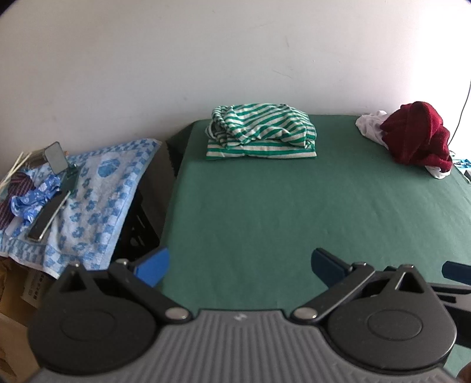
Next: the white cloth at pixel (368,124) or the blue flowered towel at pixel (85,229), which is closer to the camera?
the blue flowered towel
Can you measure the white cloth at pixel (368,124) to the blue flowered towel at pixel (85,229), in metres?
0.717 m
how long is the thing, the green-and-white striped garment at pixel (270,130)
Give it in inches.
9.4 in
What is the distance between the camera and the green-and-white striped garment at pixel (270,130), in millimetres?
433 mm
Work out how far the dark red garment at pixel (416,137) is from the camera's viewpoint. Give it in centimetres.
38.7 cm
